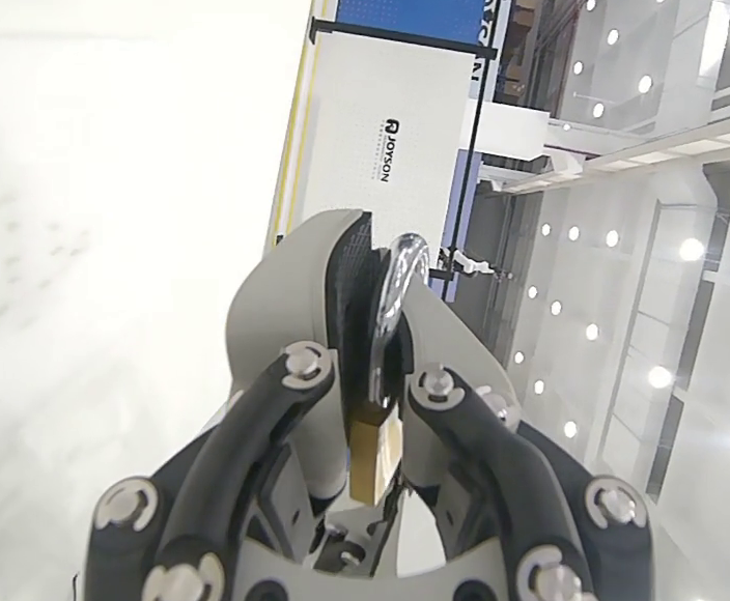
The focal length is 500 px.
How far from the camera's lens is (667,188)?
6.718 meters

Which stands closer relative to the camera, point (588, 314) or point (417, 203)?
point (417, 203)

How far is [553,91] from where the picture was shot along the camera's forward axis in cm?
792.0

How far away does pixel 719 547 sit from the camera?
5.470m

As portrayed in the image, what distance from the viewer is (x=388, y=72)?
3.261 m

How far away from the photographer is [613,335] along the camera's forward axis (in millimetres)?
7397

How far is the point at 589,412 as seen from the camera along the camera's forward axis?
7.633 meters

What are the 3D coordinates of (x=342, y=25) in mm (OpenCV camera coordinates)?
(-157, -1899, 3272)

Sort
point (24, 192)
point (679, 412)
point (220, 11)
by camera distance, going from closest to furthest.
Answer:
point (24, 192)
point (220, 11)
point (679, 412)

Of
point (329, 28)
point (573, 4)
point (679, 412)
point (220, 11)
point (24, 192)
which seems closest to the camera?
point (24, 192)

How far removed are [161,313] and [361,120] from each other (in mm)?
3184

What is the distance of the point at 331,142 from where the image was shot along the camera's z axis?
3.414 meters

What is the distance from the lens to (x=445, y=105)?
3234 mm

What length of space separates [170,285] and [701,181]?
25.525 ft

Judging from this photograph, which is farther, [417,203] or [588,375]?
[588,375]

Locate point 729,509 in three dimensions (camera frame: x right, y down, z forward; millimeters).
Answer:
(4136, 2389, 5472)

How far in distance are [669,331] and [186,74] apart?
25.223 ft

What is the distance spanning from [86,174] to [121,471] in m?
0.271

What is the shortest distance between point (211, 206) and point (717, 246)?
7491 millimetres

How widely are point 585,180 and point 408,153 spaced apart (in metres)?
5.869

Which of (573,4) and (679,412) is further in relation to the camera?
(573,4)

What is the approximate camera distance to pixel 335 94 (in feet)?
10.999

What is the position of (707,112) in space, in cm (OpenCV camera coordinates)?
(421.9, -230.0, 566.6)
